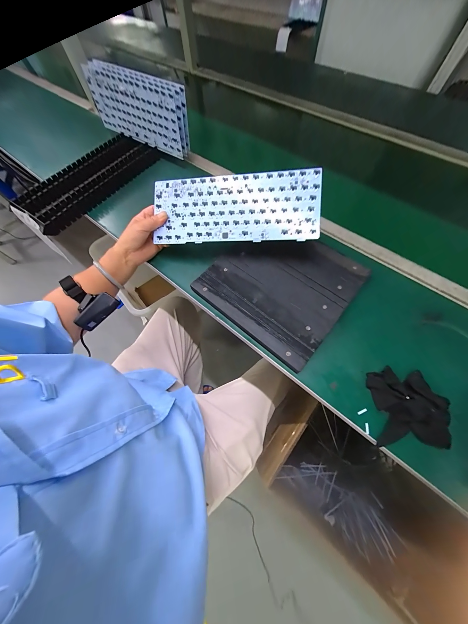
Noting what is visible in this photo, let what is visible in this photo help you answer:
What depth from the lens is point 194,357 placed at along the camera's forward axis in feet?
2.262

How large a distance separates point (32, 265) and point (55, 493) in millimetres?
1849

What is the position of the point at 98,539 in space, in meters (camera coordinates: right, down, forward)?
(-0.097, 0.163, 0.152)

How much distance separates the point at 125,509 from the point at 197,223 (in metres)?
0.404

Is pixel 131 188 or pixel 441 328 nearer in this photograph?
pixel 441 328

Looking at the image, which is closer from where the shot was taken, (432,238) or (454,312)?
(454,312)

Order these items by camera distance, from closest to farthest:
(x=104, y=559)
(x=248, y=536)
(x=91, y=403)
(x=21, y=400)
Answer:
(x=104, y=559), (x=21, y=400), (x=91, y=403), (x=248, y=536)

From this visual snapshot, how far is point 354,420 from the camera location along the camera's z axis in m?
0.314

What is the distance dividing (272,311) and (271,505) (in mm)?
836

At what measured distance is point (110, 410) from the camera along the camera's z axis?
237 mm

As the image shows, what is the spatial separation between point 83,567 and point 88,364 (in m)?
0.202

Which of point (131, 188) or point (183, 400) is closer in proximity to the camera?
point (183, 400)

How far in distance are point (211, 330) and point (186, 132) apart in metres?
0.813

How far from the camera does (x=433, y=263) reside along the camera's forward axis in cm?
55.0

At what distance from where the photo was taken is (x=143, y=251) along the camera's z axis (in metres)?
0.418

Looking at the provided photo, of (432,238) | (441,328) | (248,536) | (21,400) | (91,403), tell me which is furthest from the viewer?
(248,536)

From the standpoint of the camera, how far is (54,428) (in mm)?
176

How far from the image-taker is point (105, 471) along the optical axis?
18.5 centimetres

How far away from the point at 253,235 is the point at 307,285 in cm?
13.7

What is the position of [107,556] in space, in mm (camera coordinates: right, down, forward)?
(-90, 175, 151)

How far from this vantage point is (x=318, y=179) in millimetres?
366

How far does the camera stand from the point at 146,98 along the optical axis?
1.598ft

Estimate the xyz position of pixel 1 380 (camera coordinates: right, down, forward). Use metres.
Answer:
(-0.206, 0.061, 0.187)
